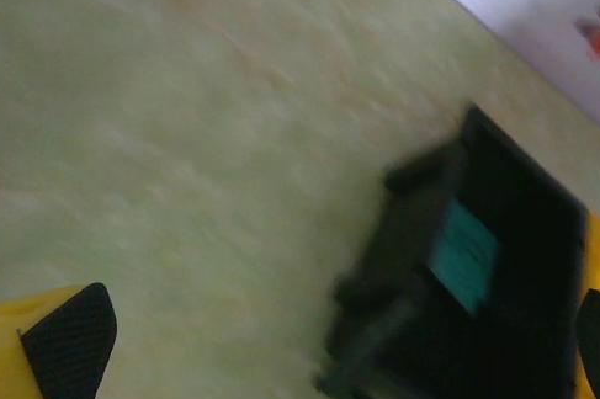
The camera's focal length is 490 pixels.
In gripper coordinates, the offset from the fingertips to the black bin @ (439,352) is 5.9 cm right, 20.1 cm down and 13.1 cm forward.
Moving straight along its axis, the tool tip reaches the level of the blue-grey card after 18.7 cm.
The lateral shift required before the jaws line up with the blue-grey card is 8.2 cm right.
